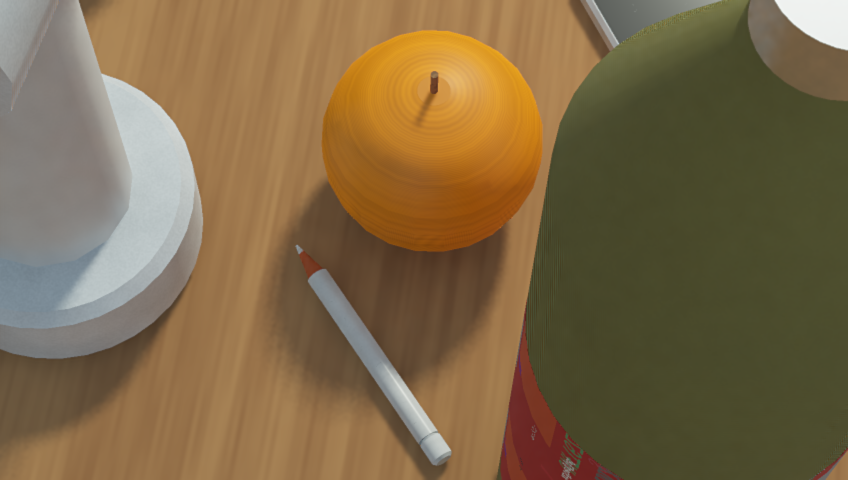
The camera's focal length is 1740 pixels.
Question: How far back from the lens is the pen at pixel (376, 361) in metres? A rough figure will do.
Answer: 0.58 m

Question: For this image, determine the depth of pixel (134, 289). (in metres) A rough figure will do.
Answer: 0.56 m

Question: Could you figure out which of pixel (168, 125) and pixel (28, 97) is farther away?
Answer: Pixel (168, 125)

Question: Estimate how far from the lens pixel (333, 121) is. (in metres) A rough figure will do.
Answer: 0.56 m

